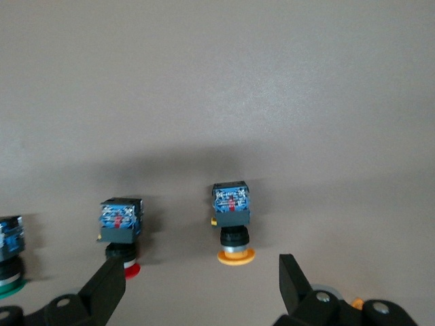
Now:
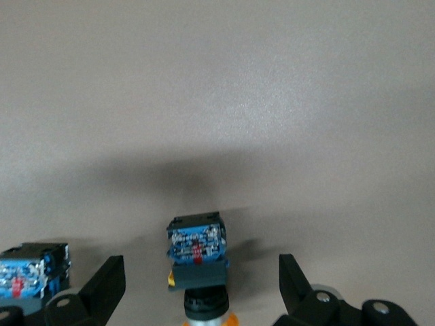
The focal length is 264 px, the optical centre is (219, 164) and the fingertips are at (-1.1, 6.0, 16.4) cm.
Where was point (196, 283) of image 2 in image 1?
[230, 223]
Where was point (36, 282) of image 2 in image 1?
[129, 219]
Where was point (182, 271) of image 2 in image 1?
[221, 215]
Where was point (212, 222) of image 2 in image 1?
[241, 185]
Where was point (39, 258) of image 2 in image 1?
[130, 205]
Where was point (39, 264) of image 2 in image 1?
[131, 208]
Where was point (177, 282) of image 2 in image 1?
[217, 223]
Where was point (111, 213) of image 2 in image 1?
[171, 180]
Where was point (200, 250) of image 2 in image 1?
[234, 202]
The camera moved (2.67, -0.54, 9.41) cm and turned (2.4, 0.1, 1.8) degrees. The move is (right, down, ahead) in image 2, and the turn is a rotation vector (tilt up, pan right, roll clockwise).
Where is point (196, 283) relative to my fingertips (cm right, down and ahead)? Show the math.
Same point in image 1: (230, 223)
Lens distortion: small
Without the rotation = (230, 223) rotated by (-2.4, -0.1, -1.8) degrees = (232, 234)
Shift in y = 234 - 283 = -49 px
Pixels from centre = 234 - 164 = 70 px
Depth = (focal length × move down - pixels from centre × move ahead) / shift = (264 × (-0.54) - 70 × 9.41) / (-49) = (-142.56 - 658.7) / (-49) = -801.26 / (-49) = 16.4 cm
Right of the camera = (x - centre x) × depth / focal length = (196 - 219) × 16.4 / 264 = -1.4 cm
Down from the camera = (y - centre y) × depth / focal length = (283 - 164) × 16.4 / 264 = 7.4 cm
Offset = (right, down, depth) - fingertips = (-1.4, 7.4, 16.4) - (-1.1, 6.0, 16.4) = (-0.3, 1.4, 0.0) cm
Between the fingers? maybe
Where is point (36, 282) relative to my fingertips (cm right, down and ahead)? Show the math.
Same point in image 1: (129, 219)
Lens distortion: small
Without the rotation = (129, 219) rotated by (-2.4, -0.1, -1.8) degrees = (130, 234)
Shift in x = 130 - 36 = 94 px
Pixels from centre = 130 - 219 = -89 px
Depth = (focal length × move right - pixels from centre × move ahead) / shift = (264 × 2.67 - (-89) × 9.41) / 94 = (704.88 - (-837.49)) / 94 = 1542.37 / 94 = 16.4 cm
Right of the camera ≈ -11.5 cm
Down from the camera ≈ 7.5 cm
Offset = (right, down, depth) - fingertips = (-11.5, 7.5, 16.4) - (-1.1, 6.0, 16.4) = (-10.4, 1.5, 0.0) cm
Between the fingers? no
